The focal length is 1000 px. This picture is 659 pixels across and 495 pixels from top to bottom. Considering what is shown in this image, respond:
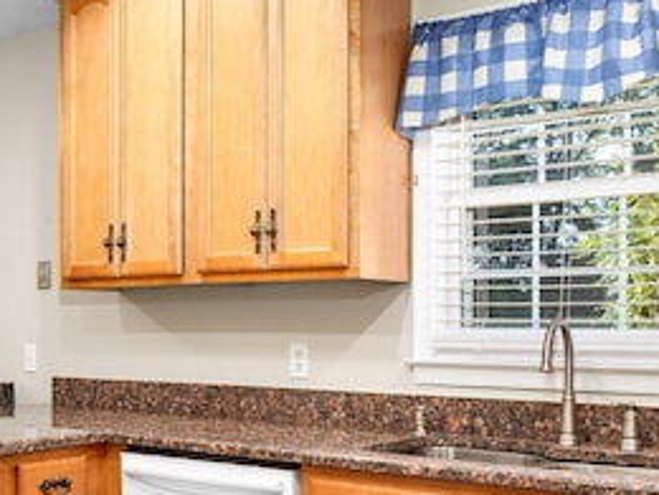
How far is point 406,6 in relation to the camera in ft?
10.1

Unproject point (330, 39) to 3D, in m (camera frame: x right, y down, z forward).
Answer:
(0.00, -0.58, 2.89)

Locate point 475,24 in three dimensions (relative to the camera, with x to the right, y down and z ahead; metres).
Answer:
(0.40, -0.62, 2.96)

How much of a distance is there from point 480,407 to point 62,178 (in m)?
1.61

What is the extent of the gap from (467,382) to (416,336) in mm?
206

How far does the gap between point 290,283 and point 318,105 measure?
0.61 m

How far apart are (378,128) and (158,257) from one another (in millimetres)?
811

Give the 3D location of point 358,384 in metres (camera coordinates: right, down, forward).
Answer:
(0.09, 0.42, 3.09)

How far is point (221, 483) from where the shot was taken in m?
2.54

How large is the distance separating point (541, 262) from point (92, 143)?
1.50 meters

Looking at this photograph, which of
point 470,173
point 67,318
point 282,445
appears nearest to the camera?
point 282,445

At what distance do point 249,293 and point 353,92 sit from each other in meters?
0.82

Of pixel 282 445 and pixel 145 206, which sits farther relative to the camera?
pixel 145 206

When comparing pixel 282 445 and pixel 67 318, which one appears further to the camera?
pixel 67 318

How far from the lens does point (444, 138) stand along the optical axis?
3025mm

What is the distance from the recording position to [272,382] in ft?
10.7

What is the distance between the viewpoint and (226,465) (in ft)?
8.40

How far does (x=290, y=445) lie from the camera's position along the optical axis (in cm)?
255

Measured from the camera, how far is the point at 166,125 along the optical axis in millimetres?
3168

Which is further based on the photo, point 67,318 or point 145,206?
point 67,318

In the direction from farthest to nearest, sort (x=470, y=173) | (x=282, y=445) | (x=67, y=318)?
(x=67, y=318)
(x=470, y=173)
(x=282, y=445)

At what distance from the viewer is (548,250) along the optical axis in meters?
2.90

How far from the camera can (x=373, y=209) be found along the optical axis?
2.87 m
